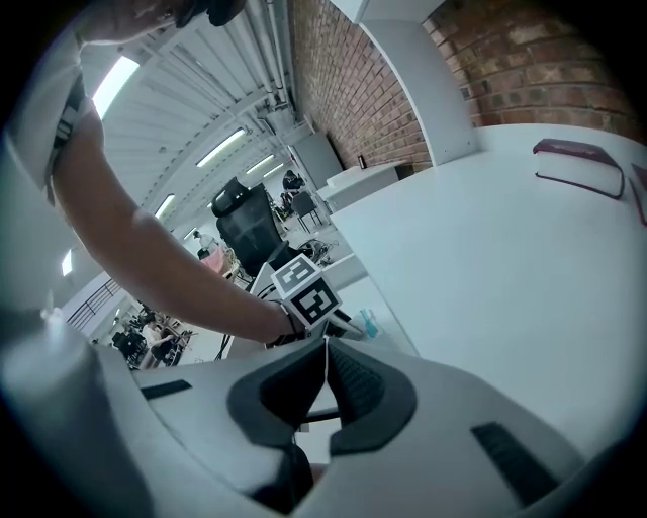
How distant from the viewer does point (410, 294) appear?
0.11 meters

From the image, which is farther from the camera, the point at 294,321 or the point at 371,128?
the point at 371,128

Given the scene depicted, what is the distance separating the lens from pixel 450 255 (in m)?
0.12

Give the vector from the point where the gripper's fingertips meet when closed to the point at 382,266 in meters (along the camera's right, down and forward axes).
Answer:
(0.065, -0.050, 0.047)

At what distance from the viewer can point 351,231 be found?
263mm

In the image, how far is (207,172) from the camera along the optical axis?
2.92m

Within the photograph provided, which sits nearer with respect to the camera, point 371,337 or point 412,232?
point 412,232

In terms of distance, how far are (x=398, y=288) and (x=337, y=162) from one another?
248.1 cm

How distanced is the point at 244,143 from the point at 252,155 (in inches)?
14.61

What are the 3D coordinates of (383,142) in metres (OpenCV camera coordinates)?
(0.425, -0.918, 0.933)

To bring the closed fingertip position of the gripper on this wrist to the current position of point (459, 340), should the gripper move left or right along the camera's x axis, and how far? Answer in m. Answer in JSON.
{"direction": "right", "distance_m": 0.086}

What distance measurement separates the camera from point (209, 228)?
11.530ft

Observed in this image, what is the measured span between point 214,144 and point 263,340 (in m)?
3.85

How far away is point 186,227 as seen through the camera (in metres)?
3.27

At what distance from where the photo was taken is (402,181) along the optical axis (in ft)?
1.20

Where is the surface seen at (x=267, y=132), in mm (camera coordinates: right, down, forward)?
(-1489, -3296, 2973)

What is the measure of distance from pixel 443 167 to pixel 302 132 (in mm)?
3125

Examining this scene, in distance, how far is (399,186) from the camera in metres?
0.34

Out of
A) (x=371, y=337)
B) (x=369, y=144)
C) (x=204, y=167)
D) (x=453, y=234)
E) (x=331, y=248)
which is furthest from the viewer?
(x=204, y=167)

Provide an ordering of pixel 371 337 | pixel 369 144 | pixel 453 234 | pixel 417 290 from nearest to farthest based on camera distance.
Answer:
pixel 417 290, pixel 453 234, pixel 371 337, pixel 369 144

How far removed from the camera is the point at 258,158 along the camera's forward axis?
3251mm

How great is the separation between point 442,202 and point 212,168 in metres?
4.70

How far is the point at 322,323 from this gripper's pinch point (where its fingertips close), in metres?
0.13

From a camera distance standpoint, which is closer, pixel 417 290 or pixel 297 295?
pixel 417 290

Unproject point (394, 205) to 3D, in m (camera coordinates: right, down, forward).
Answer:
(0.126, -0.109, 0.261)

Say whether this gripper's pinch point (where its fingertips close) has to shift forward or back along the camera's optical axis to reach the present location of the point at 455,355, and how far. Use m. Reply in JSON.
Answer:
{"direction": "back", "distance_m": 0.043}

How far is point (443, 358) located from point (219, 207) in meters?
1.32
